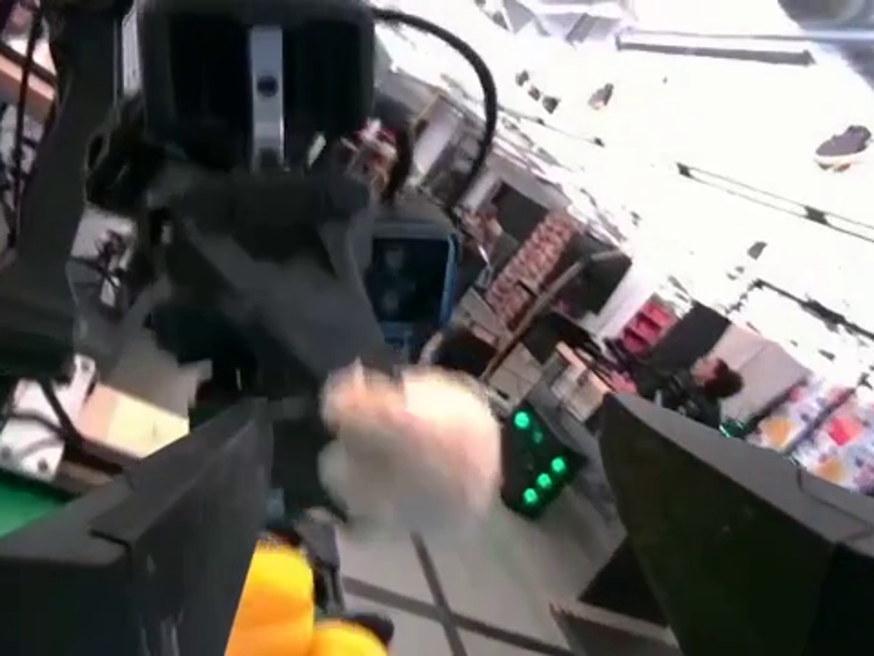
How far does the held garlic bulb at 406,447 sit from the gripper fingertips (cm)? 1.6cm
